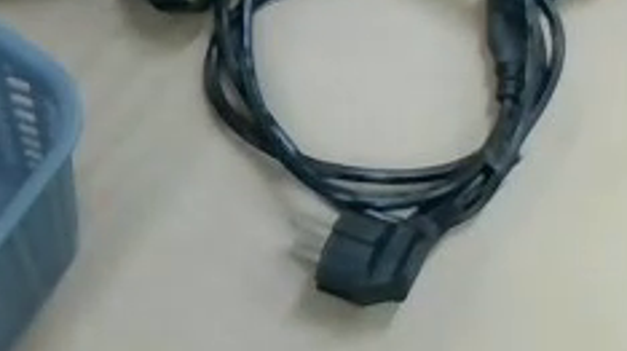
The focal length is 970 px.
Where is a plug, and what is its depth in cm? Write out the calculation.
Position in the image: (373, 258)
Opposite edges: (319, 255), (421, 263)
Apparent size = √((421 - 319)² + (263 - 255)²) = 102 px
Actual size ≈ 4.1 cm
Distance = focal length × actual size / apparent size = 970 × 4.1 / 102 = 39.0 cm
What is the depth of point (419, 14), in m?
0.44
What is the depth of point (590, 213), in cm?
41.3
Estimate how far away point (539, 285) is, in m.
0.41
